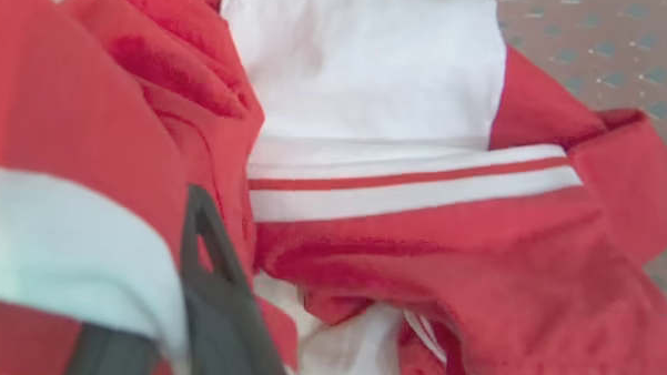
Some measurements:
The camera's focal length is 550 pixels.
(1) Camera distance of the spot at (452, 191)? Roughly is fine.
Solution: 0.17 m.
(2) Camera distance of the spot at (575, 273)? Roughly is fine.
Solution: 0.15 m.
(3) Camera distance of the spot at (597, 84)? Roughly is fine.
Solution: 0.23 m.
